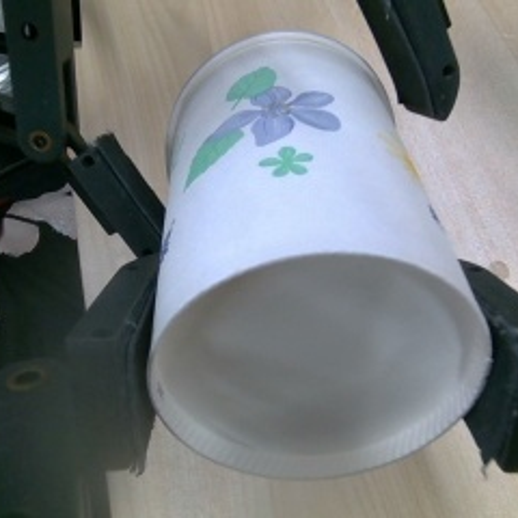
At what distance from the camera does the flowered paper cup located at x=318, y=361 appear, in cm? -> 6.4
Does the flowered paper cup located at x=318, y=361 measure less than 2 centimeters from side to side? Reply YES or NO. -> NO
